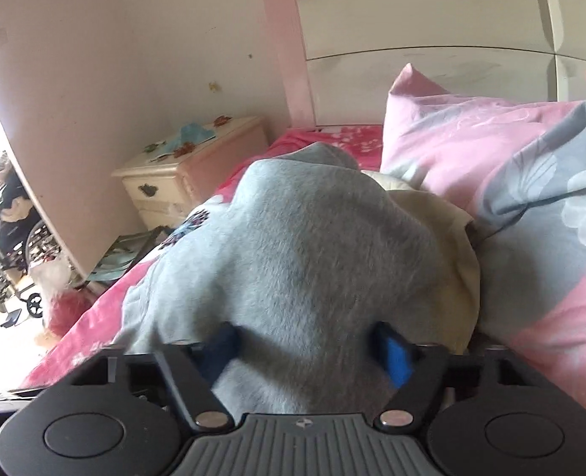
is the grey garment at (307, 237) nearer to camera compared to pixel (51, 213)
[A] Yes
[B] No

[A] Yes

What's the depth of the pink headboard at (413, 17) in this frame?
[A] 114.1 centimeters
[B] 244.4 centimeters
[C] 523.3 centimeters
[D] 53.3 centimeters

[D] 53.3 centimeters

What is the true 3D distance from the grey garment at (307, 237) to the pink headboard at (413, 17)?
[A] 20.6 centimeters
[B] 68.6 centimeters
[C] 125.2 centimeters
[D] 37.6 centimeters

[B] 68.6 centimeters

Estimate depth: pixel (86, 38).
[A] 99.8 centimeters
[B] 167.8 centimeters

[A] 99.8 centimeters

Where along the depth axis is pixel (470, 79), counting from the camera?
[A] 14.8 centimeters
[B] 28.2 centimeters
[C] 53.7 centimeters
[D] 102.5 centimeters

[C] 53.7 centimeters

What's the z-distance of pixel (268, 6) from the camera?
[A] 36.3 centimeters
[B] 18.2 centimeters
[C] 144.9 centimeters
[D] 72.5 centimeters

[D] 72.5 centimeters

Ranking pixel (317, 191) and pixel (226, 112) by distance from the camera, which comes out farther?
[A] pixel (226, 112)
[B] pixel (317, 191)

[A] pixel (226, 112)

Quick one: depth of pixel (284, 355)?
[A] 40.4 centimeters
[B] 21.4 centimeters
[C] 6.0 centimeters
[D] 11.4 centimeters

[D] 11.4 centimeters

